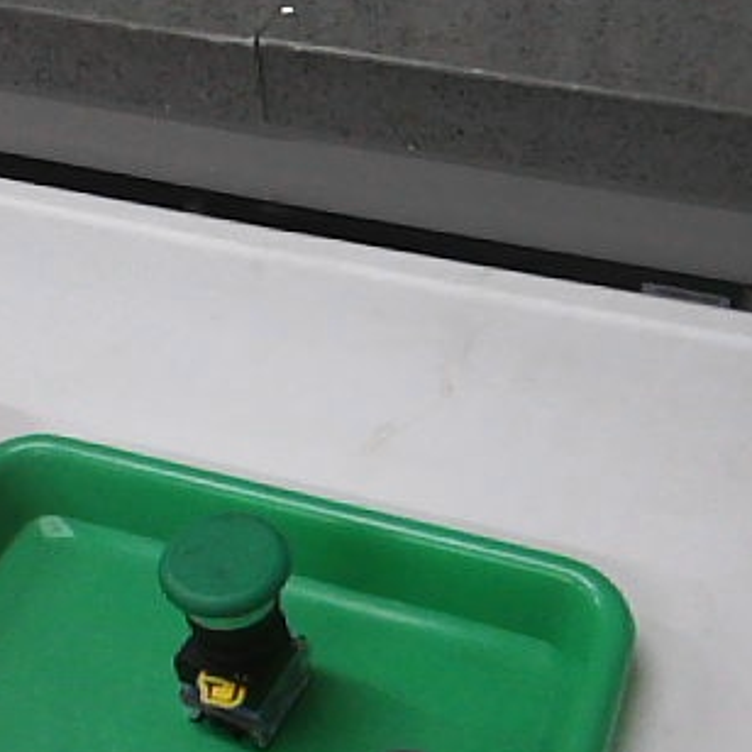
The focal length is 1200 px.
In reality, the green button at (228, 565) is 3.7 centimetres wide.
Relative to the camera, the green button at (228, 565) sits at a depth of 34.3 centimetres.
